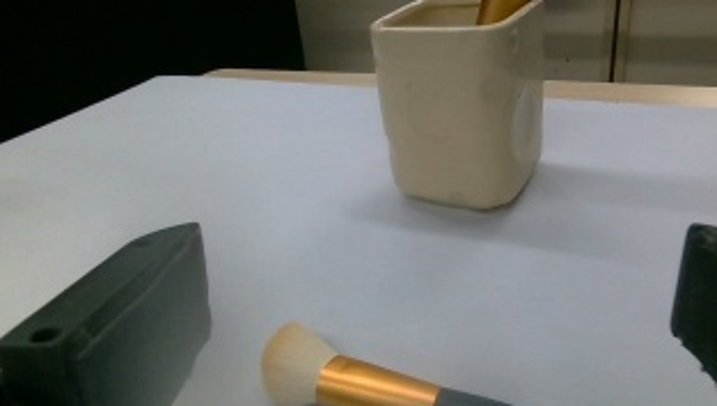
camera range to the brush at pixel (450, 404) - 172 mm
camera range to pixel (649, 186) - 285 mm
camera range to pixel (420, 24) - 313 mm
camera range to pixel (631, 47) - 1334 mm
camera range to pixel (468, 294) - 237 mm
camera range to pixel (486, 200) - 283 mm
